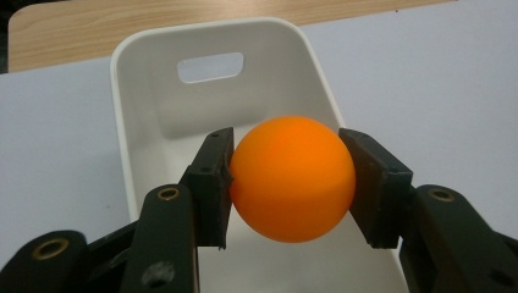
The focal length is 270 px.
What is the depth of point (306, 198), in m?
0.080
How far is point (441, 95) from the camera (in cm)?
26.6
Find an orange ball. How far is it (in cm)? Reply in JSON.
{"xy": [292, 167], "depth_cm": 8.1}
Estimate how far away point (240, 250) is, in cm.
19.1
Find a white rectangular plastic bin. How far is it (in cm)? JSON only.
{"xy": [248, 61], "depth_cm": 16.7}
